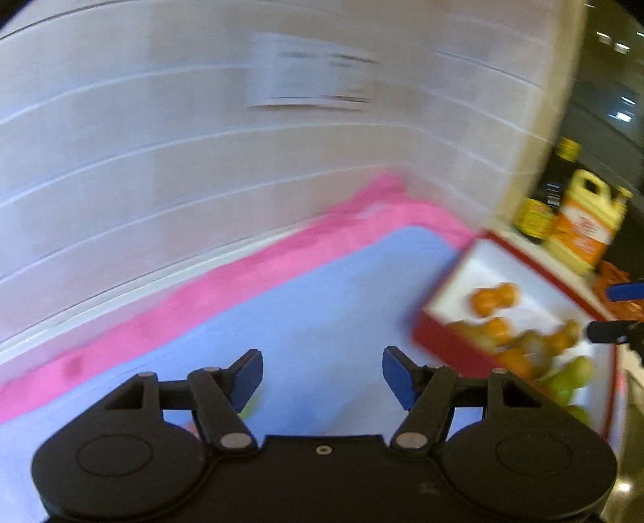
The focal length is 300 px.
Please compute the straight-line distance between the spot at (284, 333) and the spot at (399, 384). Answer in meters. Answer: It's about 0.223 meters.
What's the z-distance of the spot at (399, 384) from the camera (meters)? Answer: 0.118 meters or so.
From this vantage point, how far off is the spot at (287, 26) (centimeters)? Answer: Somewhere near 22.9 centimeters.
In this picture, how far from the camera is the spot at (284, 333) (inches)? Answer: 12.9 inches or so.
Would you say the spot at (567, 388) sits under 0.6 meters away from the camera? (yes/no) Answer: yes
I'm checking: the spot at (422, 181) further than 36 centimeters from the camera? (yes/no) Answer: yes
